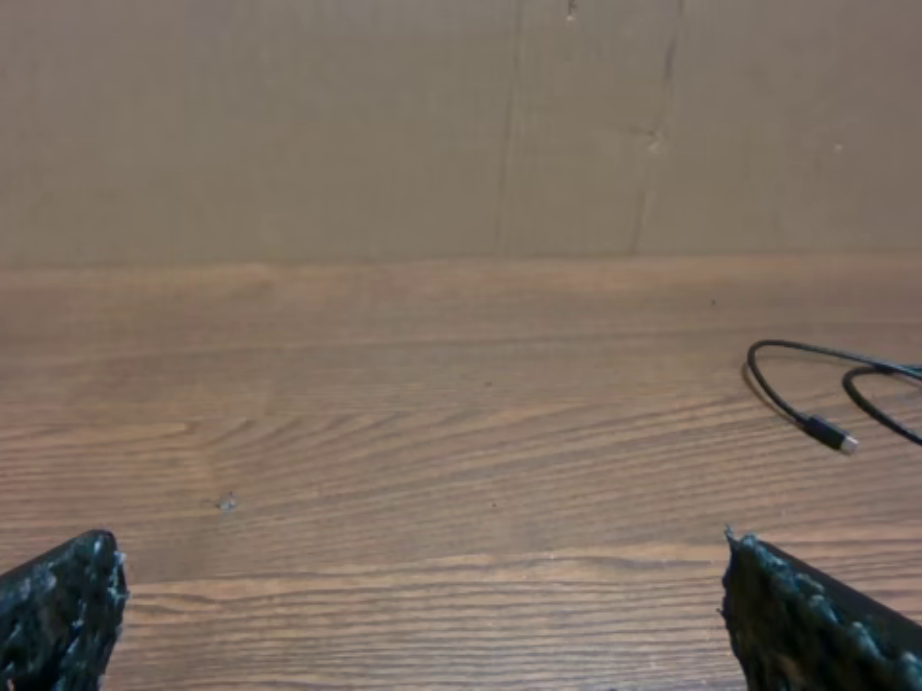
**How far is it from the fingertips to the small connector at pixel column 834, row 438? In inches, please. Tell me briefly.**
Straight-line range from the fingertips to the small connector at pixel column 834, row 438: 15.3 in.

